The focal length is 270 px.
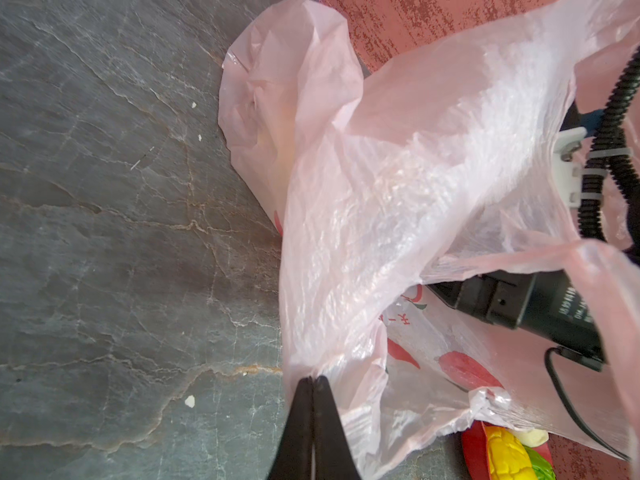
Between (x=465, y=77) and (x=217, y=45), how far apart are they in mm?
258

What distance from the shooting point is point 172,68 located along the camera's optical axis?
22.3 centimetres

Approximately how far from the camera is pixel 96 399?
5.36 inches

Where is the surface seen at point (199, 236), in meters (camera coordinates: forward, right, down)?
(0.198, -0.089, -0.002)

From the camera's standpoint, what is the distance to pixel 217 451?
167 mm

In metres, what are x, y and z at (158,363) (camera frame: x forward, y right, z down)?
(0.159, -0.097, 0.069)

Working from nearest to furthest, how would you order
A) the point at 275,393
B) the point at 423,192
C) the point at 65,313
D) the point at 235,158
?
the point at 423,192, the point at 65,313, the point at 275,393, the point at 235,158

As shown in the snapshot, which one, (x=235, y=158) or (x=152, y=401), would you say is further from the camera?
(x=235, y=158)

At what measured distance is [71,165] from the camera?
15.6cm

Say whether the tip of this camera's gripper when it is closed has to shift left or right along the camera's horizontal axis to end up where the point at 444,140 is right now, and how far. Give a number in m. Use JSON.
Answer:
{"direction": "right", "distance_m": 0.046}

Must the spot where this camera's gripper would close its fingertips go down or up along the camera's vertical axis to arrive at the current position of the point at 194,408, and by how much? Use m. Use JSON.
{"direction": "down", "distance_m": 0.047}

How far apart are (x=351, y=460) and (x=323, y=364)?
0.096 ft

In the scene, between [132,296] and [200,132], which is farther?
[200,132]

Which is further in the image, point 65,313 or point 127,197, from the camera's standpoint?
point 127,197

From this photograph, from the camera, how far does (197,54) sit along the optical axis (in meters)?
0.244

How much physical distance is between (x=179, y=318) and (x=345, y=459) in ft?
0.482

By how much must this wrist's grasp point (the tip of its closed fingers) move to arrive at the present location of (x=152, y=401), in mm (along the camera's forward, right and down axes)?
(57, -92, 36)

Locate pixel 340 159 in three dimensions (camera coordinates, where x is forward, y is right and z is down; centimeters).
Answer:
(8.7, 0.6, -2.4)

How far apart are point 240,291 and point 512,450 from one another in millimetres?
361

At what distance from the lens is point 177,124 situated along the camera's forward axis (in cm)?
21.1

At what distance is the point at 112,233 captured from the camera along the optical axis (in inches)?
6.33

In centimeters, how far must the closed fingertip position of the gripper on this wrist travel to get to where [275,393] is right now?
12.8

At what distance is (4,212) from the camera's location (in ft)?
0.433

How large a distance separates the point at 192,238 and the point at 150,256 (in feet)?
0.098

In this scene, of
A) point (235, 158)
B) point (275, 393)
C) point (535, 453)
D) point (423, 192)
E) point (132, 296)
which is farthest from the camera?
point (535, 453)

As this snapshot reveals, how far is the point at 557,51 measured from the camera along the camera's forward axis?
0.355ft

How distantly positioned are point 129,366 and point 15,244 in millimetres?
82
